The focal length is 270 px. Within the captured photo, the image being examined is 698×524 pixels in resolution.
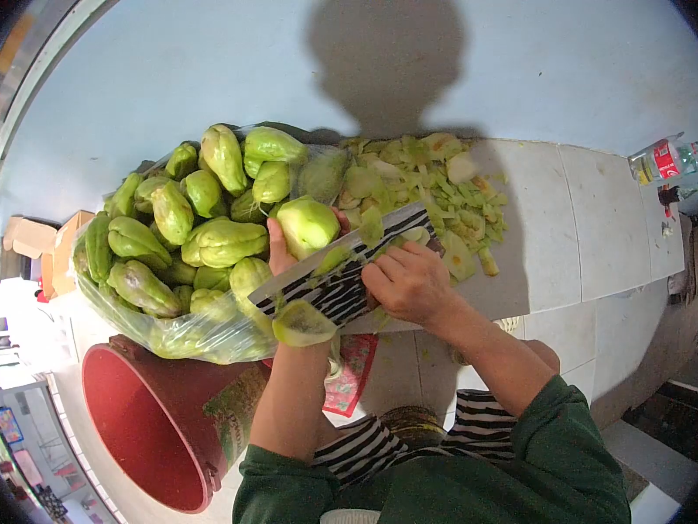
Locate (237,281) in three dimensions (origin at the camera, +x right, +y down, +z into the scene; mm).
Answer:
(-174, 31, 394)

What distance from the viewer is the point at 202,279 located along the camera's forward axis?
434 mm

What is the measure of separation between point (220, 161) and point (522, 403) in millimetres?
570

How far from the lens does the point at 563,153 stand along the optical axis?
0.47 metres

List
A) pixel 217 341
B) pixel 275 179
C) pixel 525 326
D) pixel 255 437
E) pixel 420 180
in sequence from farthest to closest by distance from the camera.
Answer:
pixel 525 326 → pixel 420 180 → pixel 275 179 → pixel 217 341 → pixel 255 437

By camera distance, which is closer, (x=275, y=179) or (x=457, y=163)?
(x=275, y=179)

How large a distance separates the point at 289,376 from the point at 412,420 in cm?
60.9

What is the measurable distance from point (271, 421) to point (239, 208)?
35.2 centimetres

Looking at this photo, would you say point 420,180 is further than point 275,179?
Yes

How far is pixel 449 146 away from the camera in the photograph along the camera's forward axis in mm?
484

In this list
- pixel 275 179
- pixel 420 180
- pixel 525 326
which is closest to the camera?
pixel 275 179

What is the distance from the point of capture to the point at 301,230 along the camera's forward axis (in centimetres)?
27.5

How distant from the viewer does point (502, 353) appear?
0.26m

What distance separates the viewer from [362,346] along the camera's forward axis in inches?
31.52

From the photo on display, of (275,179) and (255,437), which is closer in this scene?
(255,437)

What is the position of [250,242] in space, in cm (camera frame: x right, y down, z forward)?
(-15.3, -3.1, 39.5)

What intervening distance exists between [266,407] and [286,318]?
0.13m

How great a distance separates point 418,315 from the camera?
0.28 metres

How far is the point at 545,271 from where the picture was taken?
1.540 ft

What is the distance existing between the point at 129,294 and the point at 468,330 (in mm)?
475

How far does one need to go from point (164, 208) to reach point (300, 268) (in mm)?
266

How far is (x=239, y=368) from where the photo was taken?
614 millimetres

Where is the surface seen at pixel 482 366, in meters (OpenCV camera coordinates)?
(0.161, 0.127, 0.279)
